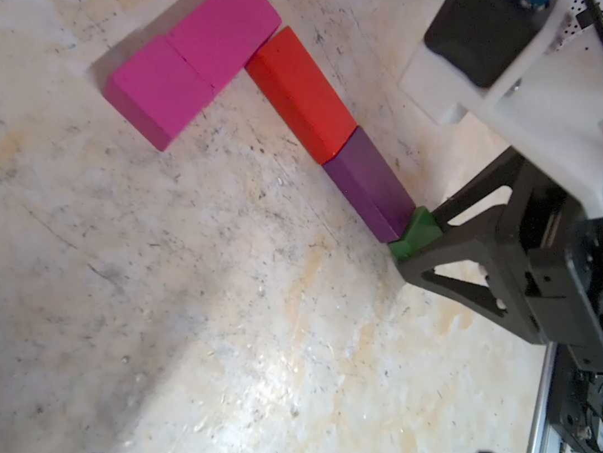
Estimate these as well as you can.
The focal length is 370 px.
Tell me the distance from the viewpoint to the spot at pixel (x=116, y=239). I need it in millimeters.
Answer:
142 mm
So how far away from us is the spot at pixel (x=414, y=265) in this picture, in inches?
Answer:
8.7 in
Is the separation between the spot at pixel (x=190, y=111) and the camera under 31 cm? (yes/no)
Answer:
yes
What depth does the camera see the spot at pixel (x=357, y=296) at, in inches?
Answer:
8.2 in
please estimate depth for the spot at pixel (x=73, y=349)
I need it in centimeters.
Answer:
12.5 cm
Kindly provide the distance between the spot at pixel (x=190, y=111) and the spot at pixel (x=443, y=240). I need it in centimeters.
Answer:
13.9 cm
